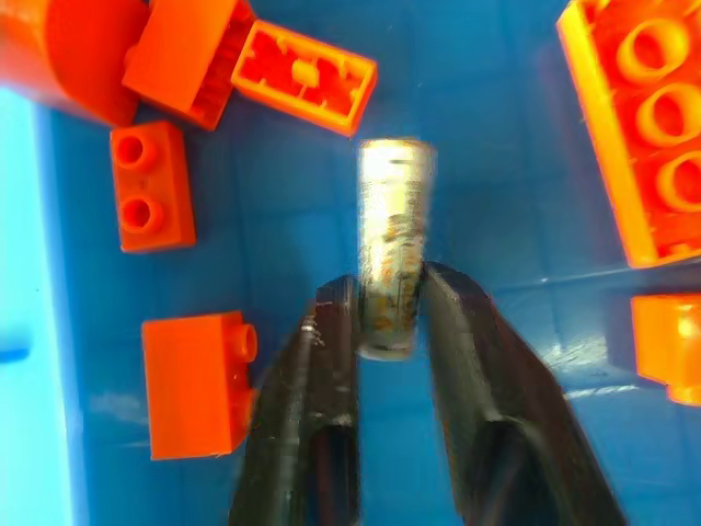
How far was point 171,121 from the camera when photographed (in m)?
0.127

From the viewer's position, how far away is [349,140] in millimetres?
122

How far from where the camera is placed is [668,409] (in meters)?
0.113

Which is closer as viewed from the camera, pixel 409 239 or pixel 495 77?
pixel 409 239

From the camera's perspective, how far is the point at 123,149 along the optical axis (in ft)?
0.390

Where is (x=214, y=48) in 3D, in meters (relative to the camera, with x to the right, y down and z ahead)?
(-0.036, -0.055, 0.111)

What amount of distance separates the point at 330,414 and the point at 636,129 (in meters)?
0.099

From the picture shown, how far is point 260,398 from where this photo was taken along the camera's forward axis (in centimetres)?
6.6

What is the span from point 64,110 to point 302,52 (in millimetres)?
69

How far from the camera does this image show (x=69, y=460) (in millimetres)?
113

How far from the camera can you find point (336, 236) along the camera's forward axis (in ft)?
0.396

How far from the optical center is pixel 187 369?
0.107 m

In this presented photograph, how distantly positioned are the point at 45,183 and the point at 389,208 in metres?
0.100

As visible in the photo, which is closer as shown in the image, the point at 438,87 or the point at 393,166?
the point at 393,166

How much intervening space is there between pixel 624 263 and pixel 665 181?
0.077 ft

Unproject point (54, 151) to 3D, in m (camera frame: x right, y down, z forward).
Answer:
(-0.087, -0.033, 0.126)

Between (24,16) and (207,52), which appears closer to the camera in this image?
(24,16)

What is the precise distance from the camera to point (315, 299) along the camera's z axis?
0.087 meters

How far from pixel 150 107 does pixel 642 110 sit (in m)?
0.130

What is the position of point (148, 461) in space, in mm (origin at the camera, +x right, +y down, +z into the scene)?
(-55, 54, 116)

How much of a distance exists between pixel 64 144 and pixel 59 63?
3.5 centimetres
